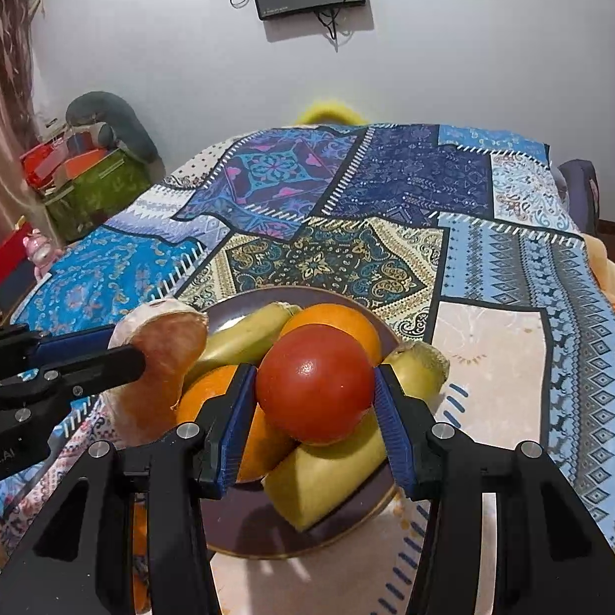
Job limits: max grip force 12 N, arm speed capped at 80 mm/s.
> What's the camera depth reading for the red tomato located at (316, 382)? Use cm. Number only.
10.5
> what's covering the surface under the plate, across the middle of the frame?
A patchwork-patterned cloth
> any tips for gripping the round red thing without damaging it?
Use light, even grip force
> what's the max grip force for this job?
The max grip force is 12 N.
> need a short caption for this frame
Gripper holding a tomato over a fruit plate
> width of the red tomato located at (316, 382)? Use cm. Number only.
4.4
